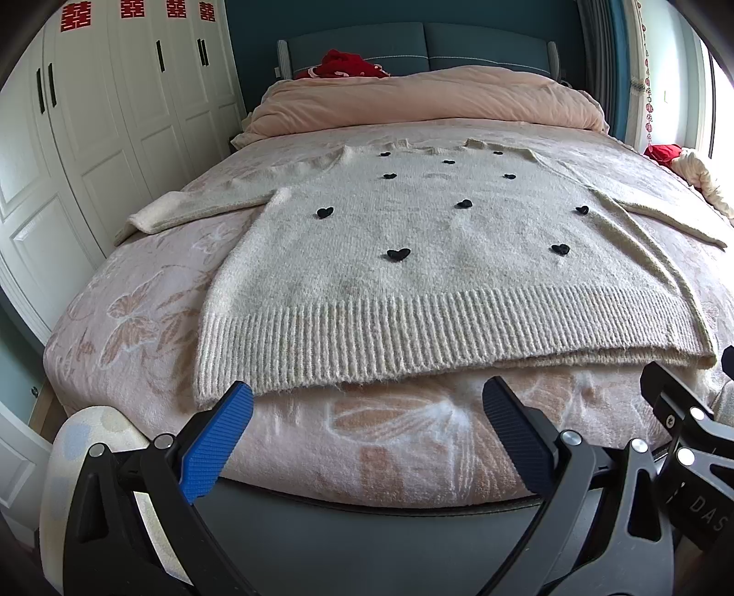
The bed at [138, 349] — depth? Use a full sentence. The range from the camera to the bed at [138, 349] is 0.193 m.
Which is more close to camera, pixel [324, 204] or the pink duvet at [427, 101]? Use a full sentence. In this photo, of pixel [324, 204] and the pink duvet at [427, 101], the one closer to the camera is pixel [324, 204].
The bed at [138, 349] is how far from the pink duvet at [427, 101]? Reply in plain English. Straight-line distance, the pink duvet at [427, 101] to the bed at [138, 349]: 1.102 m.
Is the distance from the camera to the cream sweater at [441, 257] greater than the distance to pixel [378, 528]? yes
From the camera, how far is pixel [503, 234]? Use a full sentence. The distance between the camera and pixel [503, 234] comes out to 0.238 m.
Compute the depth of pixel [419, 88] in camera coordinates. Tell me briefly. The camera sees pixel [419, 88] at a depth of 0.826 m.
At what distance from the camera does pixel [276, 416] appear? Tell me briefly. The distance from the camera to pixel [276, 416] is 0.152 m.
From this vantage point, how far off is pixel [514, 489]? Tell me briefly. Measured from the camera, pixel [514, 489] is 0.108 m away.
